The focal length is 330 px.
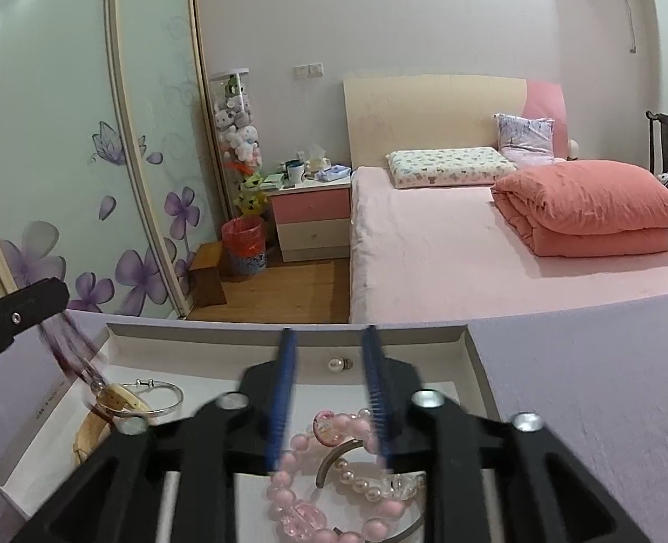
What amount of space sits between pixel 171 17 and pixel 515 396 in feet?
7.276

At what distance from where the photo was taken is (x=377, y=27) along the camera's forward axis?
1.617 meters

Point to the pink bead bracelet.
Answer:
(309, 491)

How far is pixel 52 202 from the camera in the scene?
80.4 centimetres

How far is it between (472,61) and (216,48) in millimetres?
1656

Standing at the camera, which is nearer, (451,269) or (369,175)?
(451,269)

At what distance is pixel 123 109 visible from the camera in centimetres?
110.6

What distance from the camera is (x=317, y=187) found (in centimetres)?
179.8

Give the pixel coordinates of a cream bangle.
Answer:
(99, 429)

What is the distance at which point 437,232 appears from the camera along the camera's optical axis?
116.4 cm

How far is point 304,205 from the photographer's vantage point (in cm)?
185.6

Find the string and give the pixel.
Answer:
[72, 351]

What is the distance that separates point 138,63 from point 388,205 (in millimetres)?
1389

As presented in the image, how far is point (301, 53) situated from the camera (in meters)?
1.731

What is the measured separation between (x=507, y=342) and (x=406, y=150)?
1.857 meters

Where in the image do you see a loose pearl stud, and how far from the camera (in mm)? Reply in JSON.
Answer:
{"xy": [337, 365], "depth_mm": 251}

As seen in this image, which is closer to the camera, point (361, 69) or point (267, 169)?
point (361, 69)

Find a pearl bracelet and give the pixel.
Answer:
(363,483)

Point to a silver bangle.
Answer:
(158, 400)

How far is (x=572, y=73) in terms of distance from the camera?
5.128 ft

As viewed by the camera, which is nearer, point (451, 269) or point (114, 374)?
point (114, 374)

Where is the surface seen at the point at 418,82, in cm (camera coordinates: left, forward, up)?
(-51.2, 172.3, 112.2)

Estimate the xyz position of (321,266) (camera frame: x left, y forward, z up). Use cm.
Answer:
(7.0, 194.1, 3.0)
